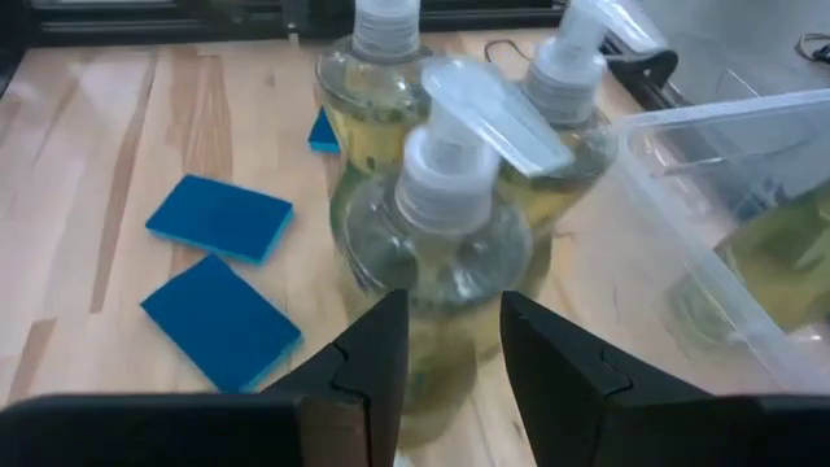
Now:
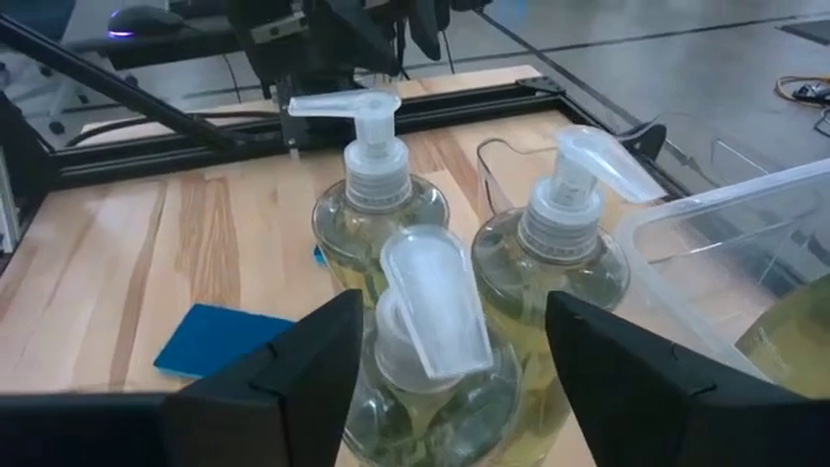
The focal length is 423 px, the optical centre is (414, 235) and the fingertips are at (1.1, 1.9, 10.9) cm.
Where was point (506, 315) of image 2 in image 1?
[507, 182]
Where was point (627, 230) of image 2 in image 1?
[623, 126]
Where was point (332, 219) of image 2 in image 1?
[340, 69]
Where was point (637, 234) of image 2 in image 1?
[632, 135]
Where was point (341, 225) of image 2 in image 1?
[348, 74]
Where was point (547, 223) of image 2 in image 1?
[547, 81]
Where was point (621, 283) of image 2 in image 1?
[606, 157]
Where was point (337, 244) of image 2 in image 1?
[343, 93]
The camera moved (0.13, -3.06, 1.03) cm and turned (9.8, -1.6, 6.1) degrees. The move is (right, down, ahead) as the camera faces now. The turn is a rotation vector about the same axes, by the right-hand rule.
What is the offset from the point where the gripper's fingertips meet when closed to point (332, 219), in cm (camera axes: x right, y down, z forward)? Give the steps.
Same point in image 1: (340, 69)
Lens distortion: small
With the camera's turn undone = (340, 69) rotated by (-9.8, 1.6, -6.1) degrees = (343, 156)
Disparity in y = 156 - 219 = -63 px
Pixels from centre = 156 - 235 = -79 px
Depth = (focal length * move down - pixels from centre * move ahead) / disparity = (423 * (-3.06) - (-79) * 1.03) / (-63) = (-1294.38 - (-81.37)) / (-63) = -1213.01 / (-63) = 19.3 cm
Right of the camera = (x - centre x) * depth / focal length = (332 - 414) * 19.3 / 423 = -3.7 cm
Down from the camera = (y - centre y) * depth / focal length = (219 - 235) * 19.3 / 423 = -0.7 cm
Offset = (right, down, depth) - fingertips = (-3.7, -0.7, 19.3) - (1.1, 1.9, 10.9) = (-4.8, -2.6, 8.4) cm
If I closed now, would that point be between the fingertips? no
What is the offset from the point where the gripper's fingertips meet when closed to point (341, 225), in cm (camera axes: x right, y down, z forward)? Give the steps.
Same point in image 1: (348, 74)
Lens distortion: small
With the camera's turn undone = (348, 74) rotated by (-9.8, 1.6, -6.1) degrees = (351, 160)
Disparity in y = 160 - 225 = -65 px
Pixels from centre = 160 - 235 = -75 px
Depth = (focal length * move down - pixels from centre * move ahead) / disparity = (423 * (-3.06) - (-75) * 1.03) / (-65) = (-1294.38 - (-77.25)) / (-65) = -1217.13 / (-65) = 18.7 cm
Right of the camera = (x - centre x) * depth / focal length = (341 - 414) * 18.7 / 423 = -3.2 cm
Down from the camera = (y - centre y) * depth / focal length = (225 - 235) * 18.7 / 423 = -0.4 cm
Offset = (right, down, depth) - fingertips = (-3.2, -0.4, 18.7) - (1.1, 1.9, 10.9) = (-4.3, -2.3, 7.8) cm
If I closed now, would that point be between the fingertips? no
